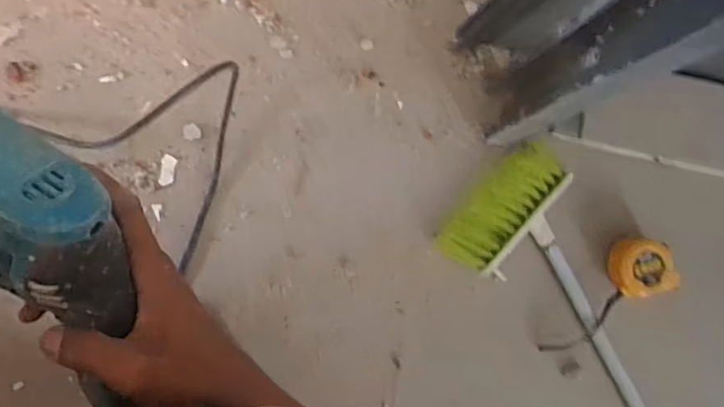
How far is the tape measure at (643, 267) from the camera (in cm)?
68.1
